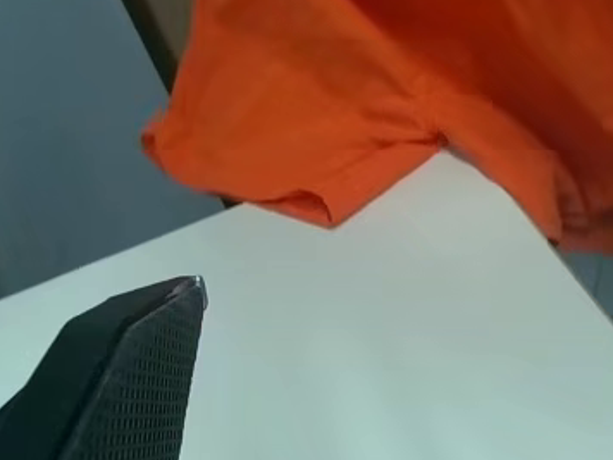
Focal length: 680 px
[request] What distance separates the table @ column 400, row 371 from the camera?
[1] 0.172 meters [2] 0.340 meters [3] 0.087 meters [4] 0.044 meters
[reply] 2
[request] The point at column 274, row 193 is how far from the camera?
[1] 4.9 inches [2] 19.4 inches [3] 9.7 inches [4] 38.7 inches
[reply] 2
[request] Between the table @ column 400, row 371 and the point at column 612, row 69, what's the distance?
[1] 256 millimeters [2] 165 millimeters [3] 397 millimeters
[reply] 1
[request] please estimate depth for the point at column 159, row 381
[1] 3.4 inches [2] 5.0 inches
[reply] 1
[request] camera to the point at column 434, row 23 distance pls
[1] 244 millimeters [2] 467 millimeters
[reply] 2
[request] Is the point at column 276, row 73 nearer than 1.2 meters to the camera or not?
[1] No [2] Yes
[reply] 2
